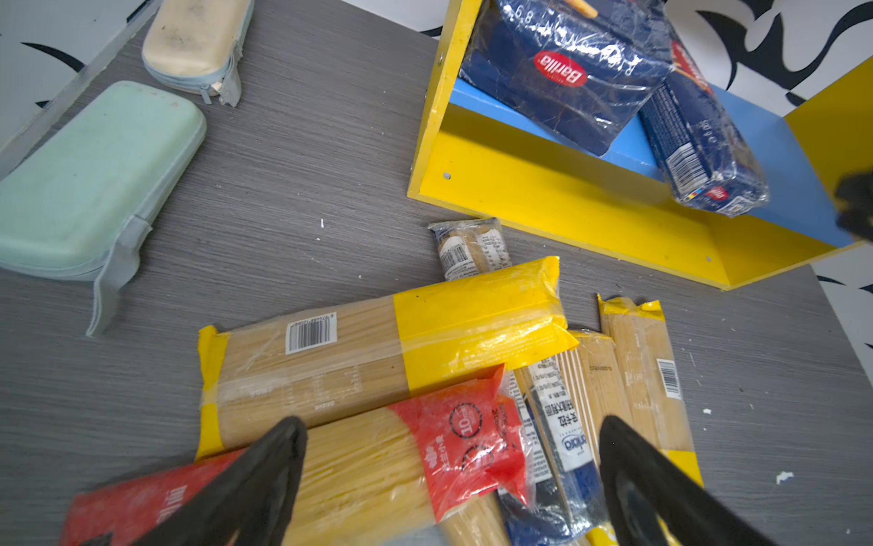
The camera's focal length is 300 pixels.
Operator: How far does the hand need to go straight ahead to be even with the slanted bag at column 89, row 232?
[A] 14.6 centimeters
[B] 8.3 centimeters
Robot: A
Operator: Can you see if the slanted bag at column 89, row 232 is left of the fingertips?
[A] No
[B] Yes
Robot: B
